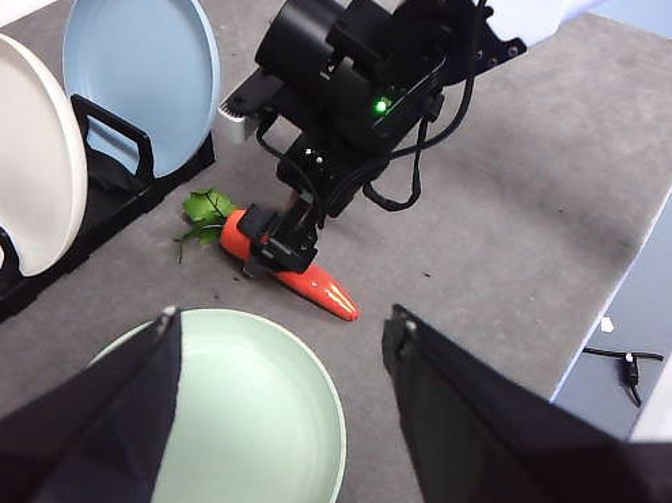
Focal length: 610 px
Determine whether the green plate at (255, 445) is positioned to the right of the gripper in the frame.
nope
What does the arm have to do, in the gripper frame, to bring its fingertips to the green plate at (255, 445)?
2.0 centimetres to the left / 23.4 centimetres down / 22.5 centimetres forward
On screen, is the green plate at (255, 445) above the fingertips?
nope
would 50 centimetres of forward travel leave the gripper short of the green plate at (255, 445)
nope
